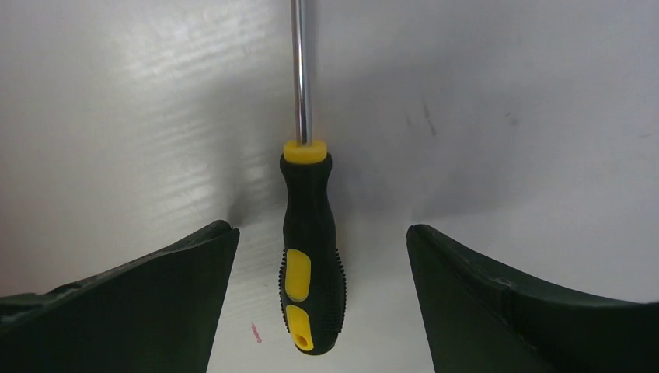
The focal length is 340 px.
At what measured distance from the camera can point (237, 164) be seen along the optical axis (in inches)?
5.70

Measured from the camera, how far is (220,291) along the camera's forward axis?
12.4 cm

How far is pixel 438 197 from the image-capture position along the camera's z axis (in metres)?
0.157

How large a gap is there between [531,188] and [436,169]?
0.049m

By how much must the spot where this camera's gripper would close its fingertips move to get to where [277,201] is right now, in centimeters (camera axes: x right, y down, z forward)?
(-2.0, -1.1, 0.5)

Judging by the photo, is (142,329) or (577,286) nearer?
(142,329)

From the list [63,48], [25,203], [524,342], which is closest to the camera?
[524,342]

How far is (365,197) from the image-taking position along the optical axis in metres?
0.155

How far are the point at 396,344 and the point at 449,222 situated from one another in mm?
90

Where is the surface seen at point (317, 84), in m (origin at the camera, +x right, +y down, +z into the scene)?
(-0.004, -0.040, 0.131)

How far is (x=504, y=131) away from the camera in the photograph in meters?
0.144

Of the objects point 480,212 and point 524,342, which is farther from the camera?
point 480,212

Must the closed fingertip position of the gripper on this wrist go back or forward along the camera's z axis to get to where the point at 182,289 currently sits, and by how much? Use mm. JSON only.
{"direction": "back", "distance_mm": 58}

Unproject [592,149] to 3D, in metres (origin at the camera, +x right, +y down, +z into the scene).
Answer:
(0.120, -0.016, 0.150)

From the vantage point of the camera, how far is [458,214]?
0.162 m

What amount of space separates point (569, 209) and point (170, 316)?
180mm

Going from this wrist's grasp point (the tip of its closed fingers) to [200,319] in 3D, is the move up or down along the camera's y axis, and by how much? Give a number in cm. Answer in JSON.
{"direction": "down", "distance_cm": 2.4}

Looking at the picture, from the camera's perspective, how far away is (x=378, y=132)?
14.2 cm

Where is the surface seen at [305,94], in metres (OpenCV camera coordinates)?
(-0.008, -0.035, 0.131)

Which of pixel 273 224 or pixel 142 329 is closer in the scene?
pixel 142 329

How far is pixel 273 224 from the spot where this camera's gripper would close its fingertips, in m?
0.025

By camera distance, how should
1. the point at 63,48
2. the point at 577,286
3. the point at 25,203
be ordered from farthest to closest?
the point at 577,286 → the point at 25,203 → the point at 63,48

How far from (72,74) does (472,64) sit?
154mm

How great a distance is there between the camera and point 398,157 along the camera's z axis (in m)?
0.147

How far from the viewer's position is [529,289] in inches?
2.76

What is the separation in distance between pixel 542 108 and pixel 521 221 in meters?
0.057

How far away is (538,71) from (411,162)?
0.202 feet
